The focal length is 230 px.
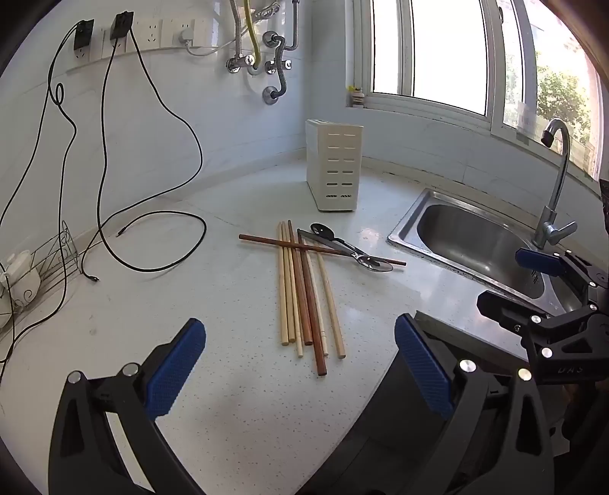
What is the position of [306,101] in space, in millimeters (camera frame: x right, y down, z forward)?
(20, -586, 748)

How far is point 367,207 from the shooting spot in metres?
0.479

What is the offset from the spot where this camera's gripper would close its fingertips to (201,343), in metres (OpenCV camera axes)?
(-0.047, 0.007, -0.032)

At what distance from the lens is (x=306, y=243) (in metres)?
0.358

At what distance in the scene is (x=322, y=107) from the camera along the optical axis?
0.756 m

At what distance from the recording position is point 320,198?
17.16 inches

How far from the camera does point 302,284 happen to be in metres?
0.285

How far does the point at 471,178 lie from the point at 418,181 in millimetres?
185

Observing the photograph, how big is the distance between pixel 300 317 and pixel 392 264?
6.21 inches

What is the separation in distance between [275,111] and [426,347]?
0.792m

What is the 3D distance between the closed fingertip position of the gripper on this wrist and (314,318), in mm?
114

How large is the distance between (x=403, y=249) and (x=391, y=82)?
708 millimetres

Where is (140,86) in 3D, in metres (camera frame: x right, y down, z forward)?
(-0.351, -0.370, 0.315)

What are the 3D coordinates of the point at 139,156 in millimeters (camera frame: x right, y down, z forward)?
(-366, -226, 403)

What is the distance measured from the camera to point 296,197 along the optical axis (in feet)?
1.711

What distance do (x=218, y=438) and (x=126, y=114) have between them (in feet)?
1.900

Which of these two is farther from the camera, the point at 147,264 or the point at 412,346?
the point at 147,264

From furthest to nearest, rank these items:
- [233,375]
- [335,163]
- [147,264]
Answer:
[335,163], [147,264], [233,375]

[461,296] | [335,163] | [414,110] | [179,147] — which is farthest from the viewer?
[414,110]

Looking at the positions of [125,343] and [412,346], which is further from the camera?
[125,343]

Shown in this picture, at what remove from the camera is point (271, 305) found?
0.262m

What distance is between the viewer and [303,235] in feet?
1.231

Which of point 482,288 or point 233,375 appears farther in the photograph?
point 482,288

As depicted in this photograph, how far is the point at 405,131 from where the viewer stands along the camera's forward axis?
0.628m

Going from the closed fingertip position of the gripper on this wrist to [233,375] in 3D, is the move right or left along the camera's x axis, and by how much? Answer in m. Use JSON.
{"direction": "left", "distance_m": 0.062}

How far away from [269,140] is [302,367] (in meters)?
0.708

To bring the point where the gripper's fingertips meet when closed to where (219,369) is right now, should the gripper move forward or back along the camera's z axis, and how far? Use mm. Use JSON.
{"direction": "forward", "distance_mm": 61}
